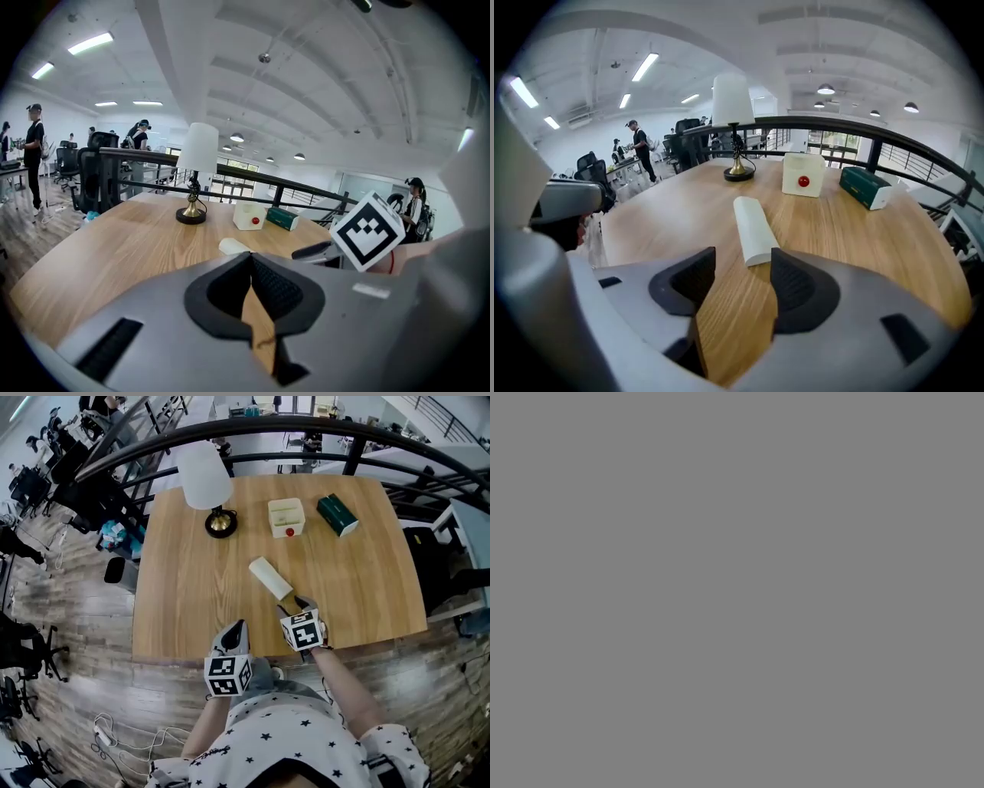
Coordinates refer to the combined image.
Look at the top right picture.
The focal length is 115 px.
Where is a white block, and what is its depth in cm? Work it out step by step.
Pixel: (753, 228)
Edges: (738, 233), (768, 226)
Apparent size = √((768 − 738)² + (233 − 226)²) = 31 px
Actual size ≈ 5.9 cm
Distance = focal length × actual size / apparent size = 115 × 5.9 / 31 = 21.9 cm
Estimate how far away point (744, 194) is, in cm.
36.4
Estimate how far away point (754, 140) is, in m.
2.653
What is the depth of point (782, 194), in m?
0.344
